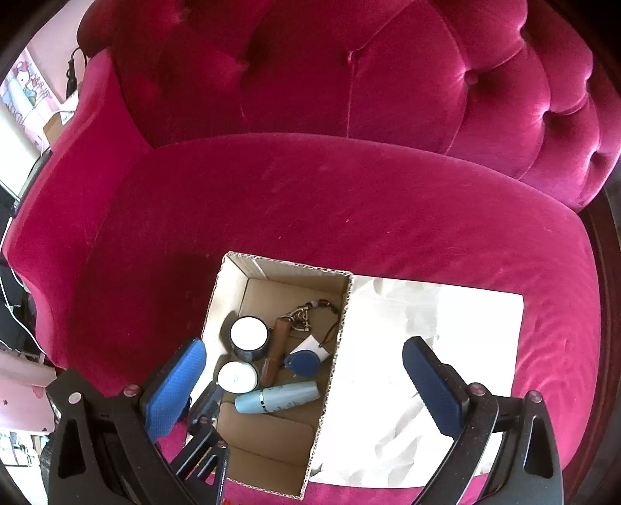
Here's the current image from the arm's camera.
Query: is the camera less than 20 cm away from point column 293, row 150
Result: Nope.
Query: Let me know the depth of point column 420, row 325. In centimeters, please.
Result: 22.7 cm.
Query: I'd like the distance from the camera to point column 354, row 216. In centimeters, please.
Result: 28.0 cm.
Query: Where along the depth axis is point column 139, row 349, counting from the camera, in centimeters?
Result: 24.2 cm.
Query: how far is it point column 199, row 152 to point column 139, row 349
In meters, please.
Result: 0.336 m.
